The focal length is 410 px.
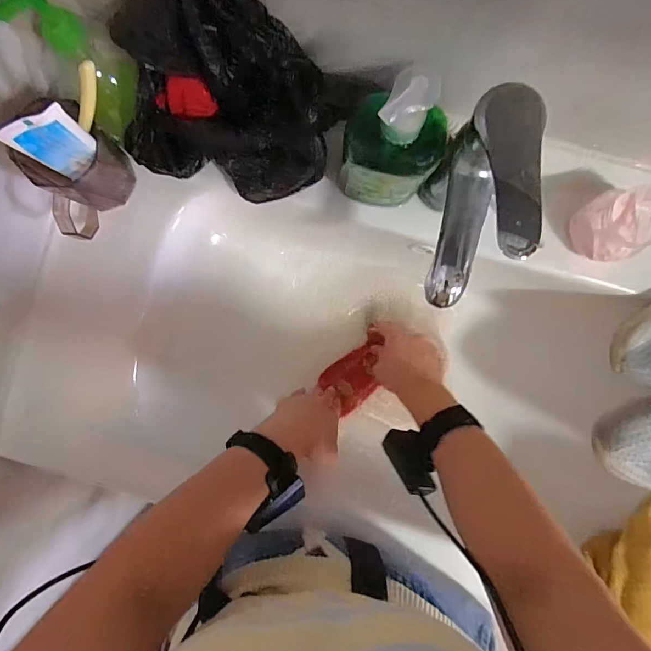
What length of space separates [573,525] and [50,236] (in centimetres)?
68.6

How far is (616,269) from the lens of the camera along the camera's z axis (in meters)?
0.485

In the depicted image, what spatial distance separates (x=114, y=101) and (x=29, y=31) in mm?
81

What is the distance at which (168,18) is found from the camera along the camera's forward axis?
0.341m

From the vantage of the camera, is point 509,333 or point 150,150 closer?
point 150,150

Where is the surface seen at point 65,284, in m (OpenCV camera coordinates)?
(-0.295, -0.046, 0.440)

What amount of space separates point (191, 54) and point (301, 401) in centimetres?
35.9

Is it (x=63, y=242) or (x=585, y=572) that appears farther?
(x=63, y=242)

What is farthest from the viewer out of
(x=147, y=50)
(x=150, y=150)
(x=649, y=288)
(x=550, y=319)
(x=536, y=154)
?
(x=550, y=319)

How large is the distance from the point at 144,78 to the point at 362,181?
22.7 centimetres

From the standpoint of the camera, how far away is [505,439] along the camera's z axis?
55.3 centimetres

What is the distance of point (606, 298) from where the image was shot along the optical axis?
19.12 inches

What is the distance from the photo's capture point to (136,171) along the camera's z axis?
0.431 m

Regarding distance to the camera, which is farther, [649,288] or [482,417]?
[482,417]

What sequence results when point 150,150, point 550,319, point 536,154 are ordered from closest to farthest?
point 536,154 → point 150,150 → point 550,319

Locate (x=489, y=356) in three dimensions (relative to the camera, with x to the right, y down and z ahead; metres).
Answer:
(0.209, 0.040, 0.566)

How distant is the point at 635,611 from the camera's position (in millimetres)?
412

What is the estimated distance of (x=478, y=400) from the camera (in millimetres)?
570

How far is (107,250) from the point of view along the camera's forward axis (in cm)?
45.0

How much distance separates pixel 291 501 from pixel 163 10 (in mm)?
458

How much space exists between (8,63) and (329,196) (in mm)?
313

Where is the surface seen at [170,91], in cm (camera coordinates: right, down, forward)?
(-15.1, -22.5, 38.4)

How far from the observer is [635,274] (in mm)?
472
